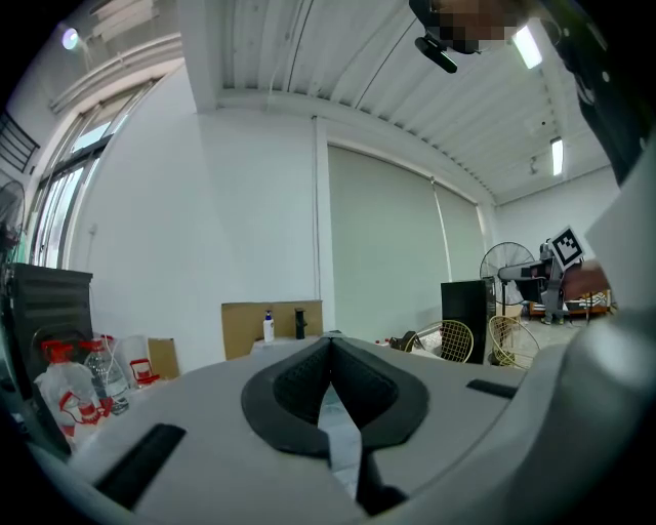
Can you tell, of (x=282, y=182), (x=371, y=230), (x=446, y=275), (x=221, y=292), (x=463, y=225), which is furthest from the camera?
(x=463, y=225)

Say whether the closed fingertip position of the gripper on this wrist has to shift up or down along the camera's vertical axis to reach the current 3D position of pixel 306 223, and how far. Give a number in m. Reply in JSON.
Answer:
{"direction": "up", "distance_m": 0.324}

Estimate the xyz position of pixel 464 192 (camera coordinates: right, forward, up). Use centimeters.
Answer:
(263.0, 225.2, 133.8)

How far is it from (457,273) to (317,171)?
2322 mm

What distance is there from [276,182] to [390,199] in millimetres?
1206

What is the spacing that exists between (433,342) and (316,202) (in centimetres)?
181.4

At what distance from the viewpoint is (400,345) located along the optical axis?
1190mm

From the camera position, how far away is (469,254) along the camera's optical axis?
2124 mm

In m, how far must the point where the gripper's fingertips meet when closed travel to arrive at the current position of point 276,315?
0.88

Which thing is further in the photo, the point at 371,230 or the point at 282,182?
the point at 371,230

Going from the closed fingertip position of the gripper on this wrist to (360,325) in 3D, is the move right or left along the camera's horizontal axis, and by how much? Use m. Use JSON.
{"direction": "right", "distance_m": 0.268}

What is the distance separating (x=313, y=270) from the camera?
40.39 inches

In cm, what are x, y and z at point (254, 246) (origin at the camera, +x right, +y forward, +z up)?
(-46.5, 92.0, 9.5)

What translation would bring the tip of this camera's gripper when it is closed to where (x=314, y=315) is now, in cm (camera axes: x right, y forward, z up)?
(-9.8, 83.8, -28.9)

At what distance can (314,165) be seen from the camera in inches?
45.10

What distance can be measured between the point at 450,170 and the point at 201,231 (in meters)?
3.27

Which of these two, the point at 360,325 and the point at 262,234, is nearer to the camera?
the point at 262,234

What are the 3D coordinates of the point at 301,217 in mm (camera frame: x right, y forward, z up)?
(-185, 1051, 307)

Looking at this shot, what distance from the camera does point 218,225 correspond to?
855 mm

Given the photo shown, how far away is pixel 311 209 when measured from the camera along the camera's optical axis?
3.559 feet

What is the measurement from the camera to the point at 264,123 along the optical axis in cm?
104.8

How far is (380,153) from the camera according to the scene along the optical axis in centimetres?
159.5

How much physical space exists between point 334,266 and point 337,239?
0.757 ft

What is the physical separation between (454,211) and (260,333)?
10.196 feet

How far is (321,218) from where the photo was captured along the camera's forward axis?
1.07 meters

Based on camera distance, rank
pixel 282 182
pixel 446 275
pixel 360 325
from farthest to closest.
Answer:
pixel 446 275 → pixel 360 325 → pixel 282 182

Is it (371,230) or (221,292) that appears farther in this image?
(371,230)
